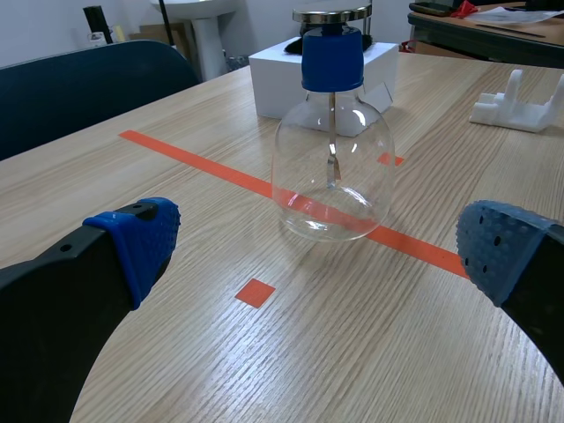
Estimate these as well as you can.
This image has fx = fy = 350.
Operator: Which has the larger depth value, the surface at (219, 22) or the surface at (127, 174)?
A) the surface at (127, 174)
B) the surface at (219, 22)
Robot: B) the surface at (219, 22)
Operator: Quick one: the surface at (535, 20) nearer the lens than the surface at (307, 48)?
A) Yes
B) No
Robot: B) No
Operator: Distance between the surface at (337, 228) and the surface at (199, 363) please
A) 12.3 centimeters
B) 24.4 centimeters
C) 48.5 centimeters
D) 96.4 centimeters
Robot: A) 12.3 centimeters
